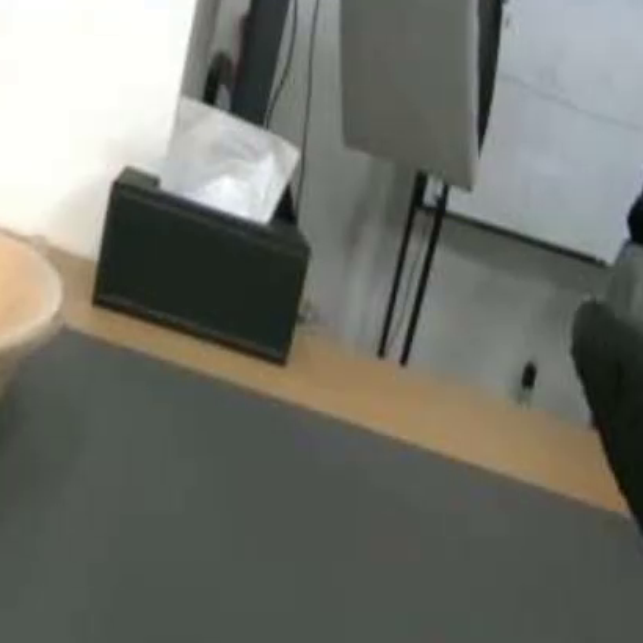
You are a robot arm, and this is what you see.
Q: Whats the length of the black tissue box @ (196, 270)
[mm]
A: At its longest, the black tissue box @ (196, 270) measures roughly 191 millimetres.
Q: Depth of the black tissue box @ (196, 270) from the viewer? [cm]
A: Measured from the camera, the black tissue box @ (196, 270) is 71.7 centimetres away.
